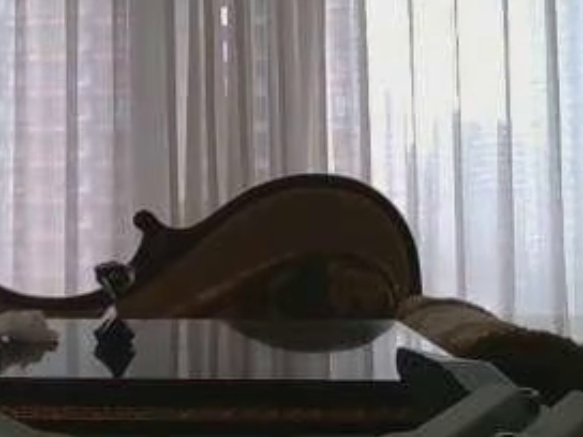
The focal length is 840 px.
Looking at this photo, what's the depth of point (517, 268) (m)?
=> 3.22 metres
Please report the distance between the lens and point (367, 268). Give it in m.
=> 2.31 metres
how far away is point (247, 273) from point (526, 69)
Give it in m.
=> 1.52 metres
how much deeper in the frame is point (76, 116) than point (247, 273)
Give it in m.
=> 0.74 metres
What's the camera's distance to point (7, 251) (m)?
=> 3.03 metres
Let me check the distance from point (517, 268) to point (367, 268). Give it in m.
=> 1.10 metres
